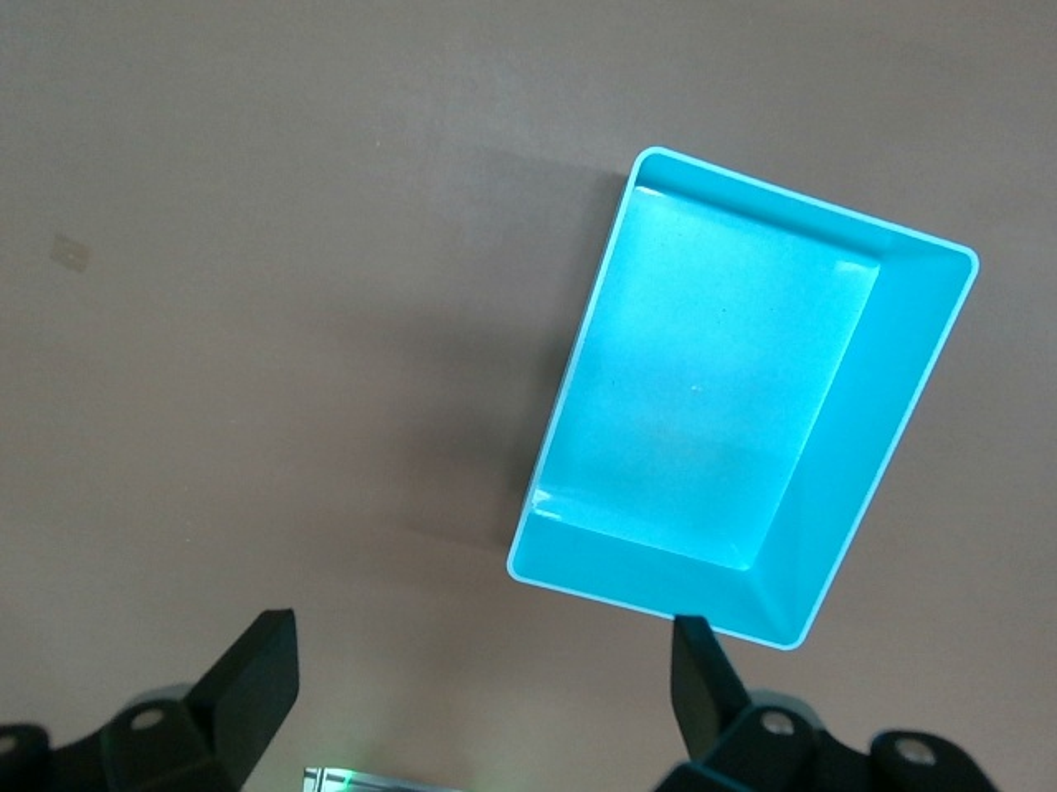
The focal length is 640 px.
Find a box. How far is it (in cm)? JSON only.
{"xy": [859, 447], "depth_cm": 49.1}
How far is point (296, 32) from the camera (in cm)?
47.4
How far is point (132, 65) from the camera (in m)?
0.480
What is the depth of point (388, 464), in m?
0.563
